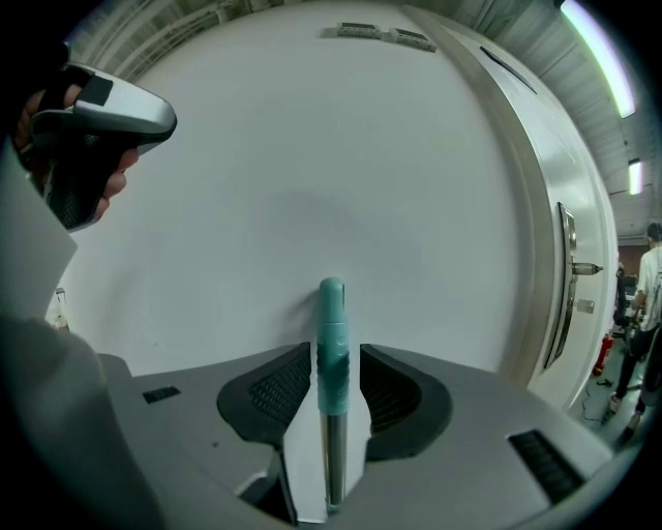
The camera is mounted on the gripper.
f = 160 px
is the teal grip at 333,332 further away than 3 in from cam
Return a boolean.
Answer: True
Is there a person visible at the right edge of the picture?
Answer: Yes
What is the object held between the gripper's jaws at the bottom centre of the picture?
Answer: A marker or pen
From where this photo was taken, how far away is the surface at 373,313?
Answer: Roughly 4.9 in from the viewpoint.
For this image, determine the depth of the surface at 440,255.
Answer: Somewhere near 4.9 in.
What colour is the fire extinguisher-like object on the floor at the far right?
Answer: Red
